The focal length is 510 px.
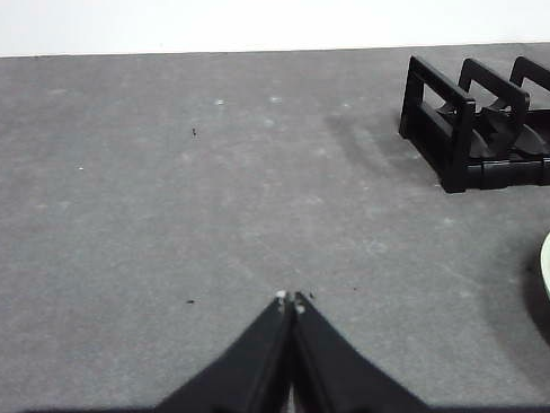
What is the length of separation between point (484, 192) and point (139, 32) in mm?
527

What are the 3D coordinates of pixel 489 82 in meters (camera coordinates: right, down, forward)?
(0.184, -0.106, 0.434)

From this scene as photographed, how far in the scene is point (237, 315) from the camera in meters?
0.299

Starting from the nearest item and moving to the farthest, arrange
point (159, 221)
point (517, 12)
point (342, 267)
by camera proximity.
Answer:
point (342, 267), point (159, 221), point (517, 12)

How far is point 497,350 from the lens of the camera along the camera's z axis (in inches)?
10.84

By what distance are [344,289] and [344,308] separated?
0.057ft

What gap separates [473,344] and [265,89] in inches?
16.61

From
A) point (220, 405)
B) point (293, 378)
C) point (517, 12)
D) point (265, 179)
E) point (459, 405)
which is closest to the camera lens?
point (220, 405)

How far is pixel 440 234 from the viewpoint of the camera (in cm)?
36.7

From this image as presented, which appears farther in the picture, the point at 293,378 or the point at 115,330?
the point at 115,330

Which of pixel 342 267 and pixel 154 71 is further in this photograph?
pixel 154 71

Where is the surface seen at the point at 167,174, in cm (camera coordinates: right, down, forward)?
(-9.2, -2.8, 44.0)

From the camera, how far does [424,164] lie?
458mm

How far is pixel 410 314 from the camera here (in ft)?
0.981

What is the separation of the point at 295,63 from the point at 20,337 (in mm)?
529

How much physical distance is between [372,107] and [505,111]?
0.490ft

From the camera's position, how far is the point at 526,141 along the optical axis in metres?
0.441

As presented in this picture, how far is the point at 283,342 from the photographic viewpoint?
0.108 meters

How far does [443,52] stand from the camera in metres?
0.759

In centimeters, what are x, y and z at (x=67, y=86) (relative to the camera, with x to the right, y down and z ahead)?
(-24.7, -14.3, 62.0)

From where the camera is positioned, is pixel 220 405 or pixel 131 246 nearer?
pixel 220 405

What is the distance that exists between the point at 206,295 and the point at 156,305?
3.0cm

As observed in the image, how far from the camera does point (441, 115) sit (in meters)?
0.462
